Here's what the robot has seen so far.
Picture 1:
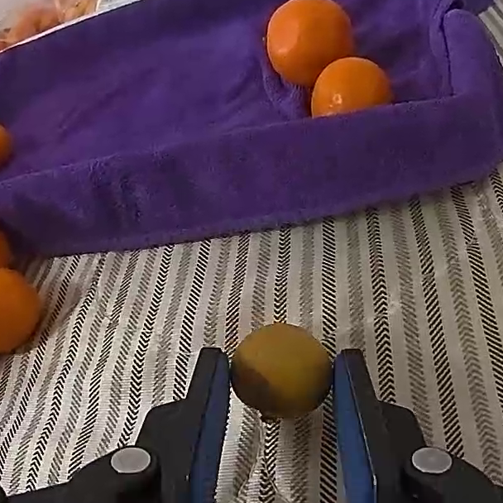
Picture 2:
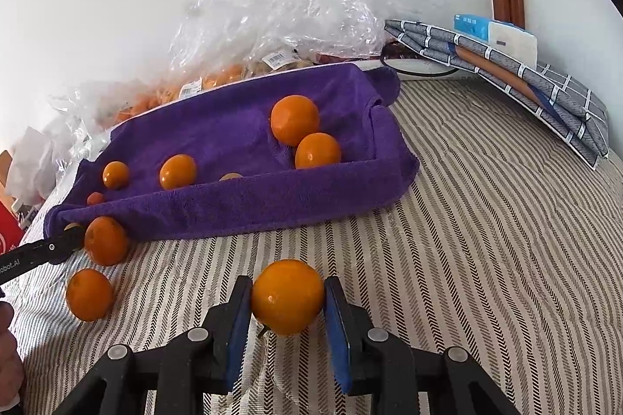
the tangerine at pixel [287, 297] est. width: 3 cm
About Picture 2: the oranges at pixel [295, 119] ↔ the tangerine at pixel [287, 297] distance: 14 cm
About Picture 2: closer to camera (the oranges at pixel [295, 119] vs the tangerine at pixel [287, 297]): The tangerine
